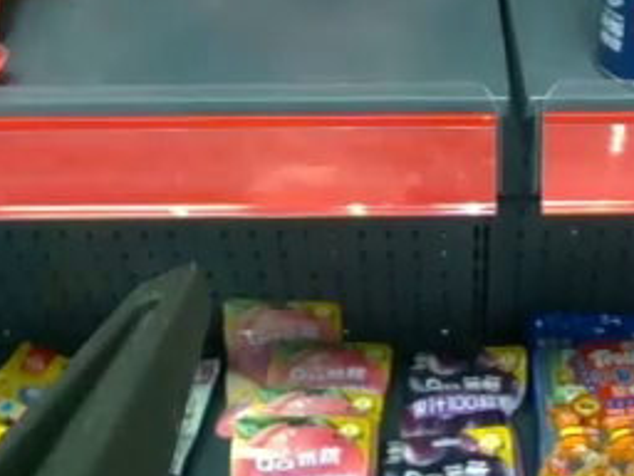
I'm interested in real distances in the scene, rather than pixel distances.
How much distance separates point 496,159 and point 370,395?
1.386 feet

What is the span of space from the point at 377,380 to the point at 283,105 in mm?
440

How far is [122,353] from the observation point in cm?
10.8

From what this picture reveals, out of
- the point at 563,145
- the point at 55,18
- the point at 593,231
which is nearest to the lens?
the point at 563,145

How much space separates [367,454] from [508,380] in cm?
15.1

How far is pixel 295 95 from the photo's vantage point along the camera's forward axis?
328 mm

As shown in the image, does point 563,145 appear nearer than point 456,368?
Yes

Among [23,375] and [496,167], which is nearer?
[496,167]

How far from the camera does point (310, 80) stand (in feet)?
1.12

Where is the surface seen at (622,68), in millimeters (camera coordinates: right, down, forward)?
(124, -69, 319)

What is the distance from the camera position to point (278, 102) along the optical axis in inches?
12.87

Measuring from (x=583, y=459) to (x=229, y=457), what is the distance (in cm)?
29.8

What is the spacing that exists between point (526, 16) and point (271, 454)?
16.14 inches

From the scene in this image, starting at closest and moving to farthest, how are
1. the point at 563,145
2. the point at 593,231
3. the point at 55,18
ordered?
1. the point at 563,145
2. the point at 55,18
3. the point at 593,231

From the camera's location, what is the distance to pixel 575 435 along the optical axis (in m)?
0.63

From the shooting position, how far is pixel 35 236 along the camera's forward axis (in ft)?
2.51

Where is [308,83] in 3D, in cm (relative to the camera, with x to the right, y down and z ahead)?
(-0.1, -6.1, 34.0)

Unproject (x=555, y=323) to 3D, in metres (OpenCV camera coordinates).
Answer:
(0.222, 0.078, 0.723)

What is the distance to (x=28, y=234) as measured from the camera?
0.76 meters

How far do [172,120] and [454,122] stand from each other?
0.11m

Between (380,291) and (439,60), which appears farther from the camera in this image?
(380,291)

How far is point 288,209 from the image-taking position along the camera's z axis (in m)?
0.34

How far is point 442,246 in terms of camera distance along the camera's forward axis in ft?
2.36
